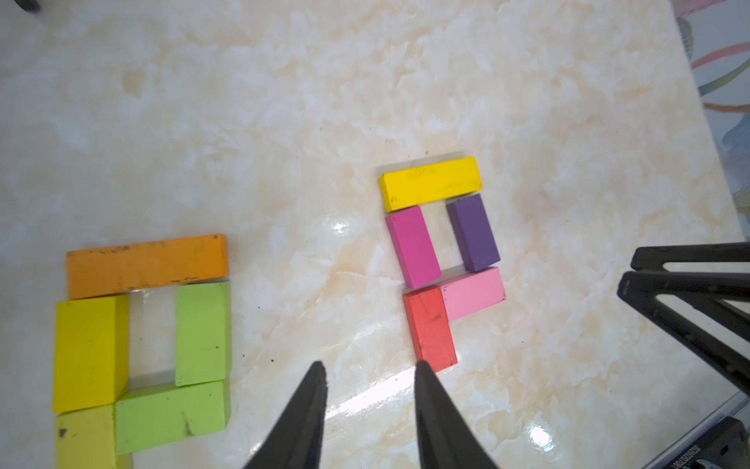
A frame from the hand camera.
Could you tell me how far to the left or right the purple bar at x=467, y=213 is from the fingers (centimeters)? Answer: Just about 8.5 centimeters right.
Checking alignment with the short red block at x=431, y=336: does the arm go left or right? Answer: The answer is right.
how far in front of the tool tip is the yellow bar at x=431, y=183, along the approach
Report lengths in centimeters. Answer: Approximately 15.5 centimeters.
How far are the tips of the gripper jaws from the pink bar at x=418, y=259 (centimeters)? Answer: roughly 13.0 centimeters
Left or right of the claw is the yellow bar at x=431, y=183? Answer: That's right.
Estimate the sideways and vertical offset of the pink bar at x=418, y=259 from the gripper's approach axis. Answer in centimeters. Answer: Move 3.9 centimeters right and 3.1 centimeters down.
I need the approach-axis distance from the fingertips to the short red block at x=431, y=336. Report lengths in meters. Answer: The short red block at x=431, y=336: 0.091 meters.
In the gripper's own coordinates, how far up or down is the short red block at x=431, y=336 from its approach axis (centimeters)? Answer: It's 8.1 centimeters down.
